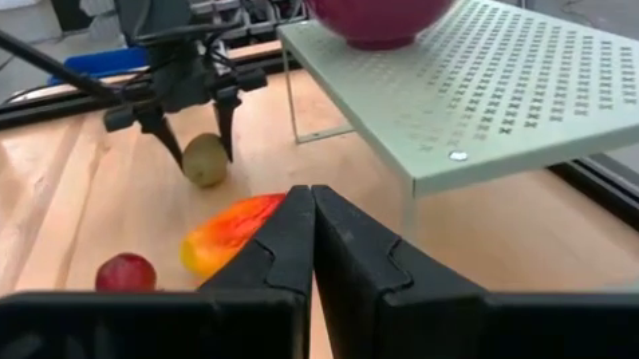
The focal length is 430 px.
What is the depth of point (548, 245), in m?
0.362
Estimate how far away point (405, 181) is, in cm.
22.9
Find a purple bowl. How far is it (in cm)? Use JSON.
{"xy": [375, 10], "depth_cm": 33.7}
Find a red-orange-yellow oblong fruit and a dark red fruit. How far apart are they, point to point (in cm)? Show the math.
Red-orange-yellow oblong fruit: pixel (215, 241), depth ≈ 36.1 cm
Dark red fruit: pixel (125, 273), depth ≈ 34.5 cm
Gap in the image plane ≈ 7.4 cm
Depth gap = 36.1 - 34.5 = 1.6 cm
Straight-line distance = √(gap in the image plane² + depth gap²) = √(7.4² + 1.6²) = 7.6 cm
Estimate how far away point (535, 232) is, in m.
0.377
